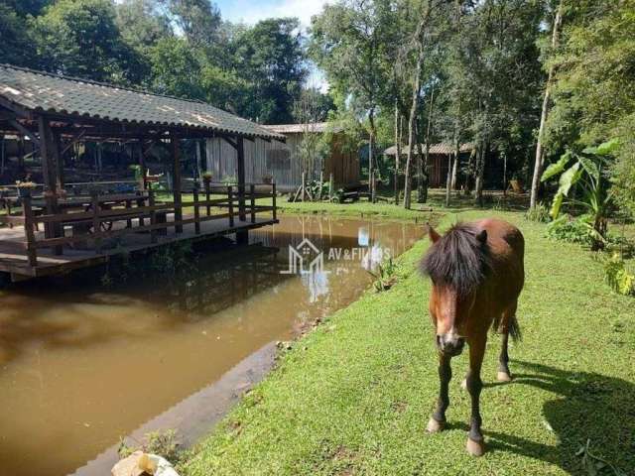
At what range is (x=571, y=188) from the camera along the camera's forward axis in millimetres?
15266

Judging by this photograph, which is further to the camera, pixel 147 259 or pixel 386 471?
pixel 147 259

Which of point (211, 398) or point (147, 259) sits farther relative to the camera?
point (147, 259)

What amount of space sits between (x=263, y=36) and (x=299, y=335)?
38.2 metres

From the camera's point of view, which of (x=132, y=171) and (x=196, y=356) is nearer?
(x=196, y=356)

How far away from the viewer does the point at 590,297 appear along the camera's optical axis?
6.00m

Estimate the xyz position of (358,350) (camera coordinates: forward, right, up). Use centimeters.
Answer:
(468, 47, -129)

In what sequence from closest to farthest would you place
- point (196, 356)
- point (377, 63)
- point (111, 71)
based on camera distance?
point (196, 356) → point (377, 63) → point (111, 71)

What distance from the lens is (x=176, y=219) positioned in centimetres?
1089

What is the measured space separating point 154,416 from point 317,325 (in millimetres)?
2722

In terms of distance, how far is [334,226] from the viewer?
15.4 meters

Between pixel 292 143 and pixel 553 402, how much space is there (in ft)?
68.9

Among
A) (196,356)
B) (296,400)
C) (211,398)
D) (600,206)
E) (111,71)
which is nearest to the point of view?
(296,400)

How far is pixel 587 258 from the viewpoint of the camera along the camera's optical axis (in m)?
8.27

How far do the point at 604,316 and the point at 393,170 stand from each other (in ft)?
72.7

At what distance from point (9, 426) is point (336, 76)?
59.5 ft

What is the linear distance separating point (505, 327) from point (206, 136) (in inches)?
414

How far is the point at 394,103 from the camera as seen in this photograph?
1894cm

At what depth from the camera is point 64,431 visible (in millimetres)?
3906

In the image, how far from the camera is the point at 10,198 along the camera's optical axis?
10.2 m

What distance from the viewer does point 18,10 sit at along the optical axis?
28766 millimetres

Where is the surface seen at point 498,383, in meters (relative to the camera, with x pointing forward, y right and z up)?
(3.89, 1.72, -1.38)

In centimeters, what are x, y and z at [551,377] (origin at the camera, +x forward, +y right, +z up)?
(393, 225, -134)
